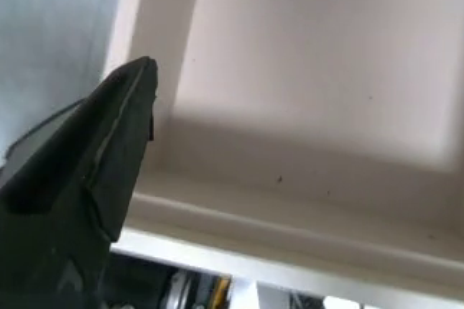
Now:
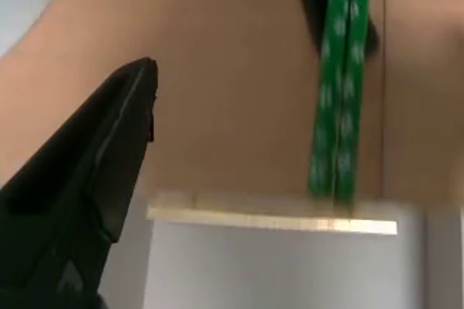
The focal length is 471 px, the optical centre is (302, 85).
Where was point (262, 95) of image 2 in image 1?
out of view
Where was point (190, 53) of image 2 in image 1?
out of view
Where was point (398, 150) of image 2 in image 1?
out of view
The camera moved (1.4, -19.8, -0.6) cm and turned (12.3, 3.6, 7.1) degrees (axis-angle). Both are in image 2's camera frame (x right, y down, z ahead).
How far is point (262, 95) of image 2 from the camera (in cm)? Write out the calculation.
Match in image 1: out of view, so can't triangulate
Depth by eye ~ 17.2 cm
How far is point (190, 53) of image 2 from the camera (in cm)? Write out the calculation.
Match in image 1: out of view, so can't triangulate
Depth by eye ~ 17.7 cm
